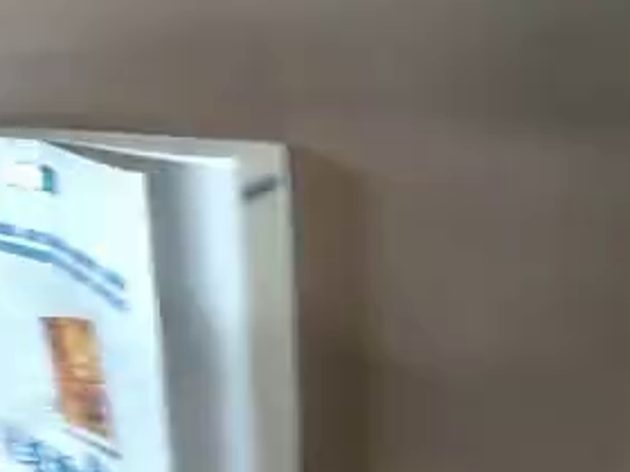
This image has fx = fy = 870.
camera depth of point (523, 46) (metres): 0.217
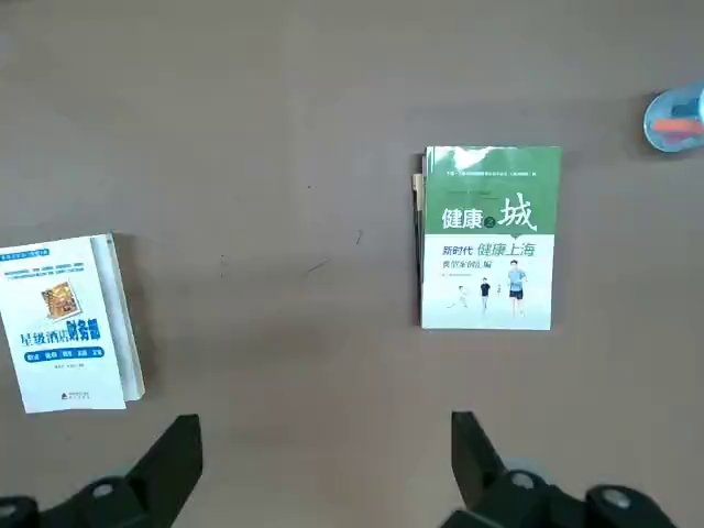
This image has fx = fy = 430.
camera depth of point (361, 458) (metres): 0.635
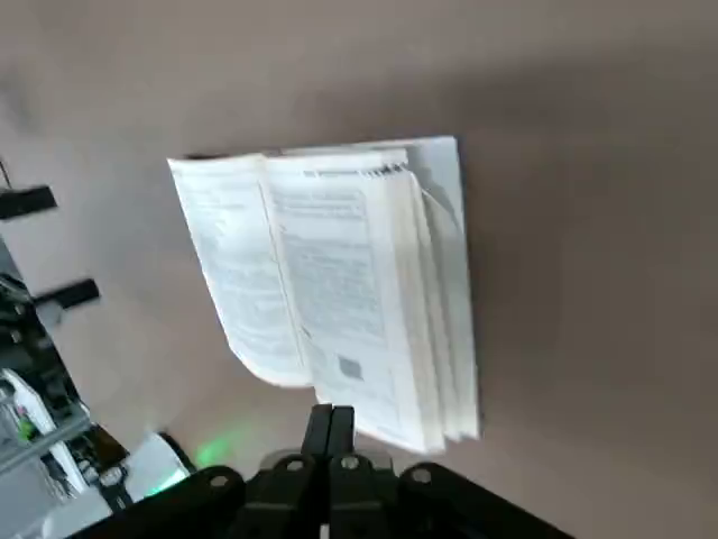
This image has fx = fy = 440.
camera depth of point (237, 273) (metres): 0.424
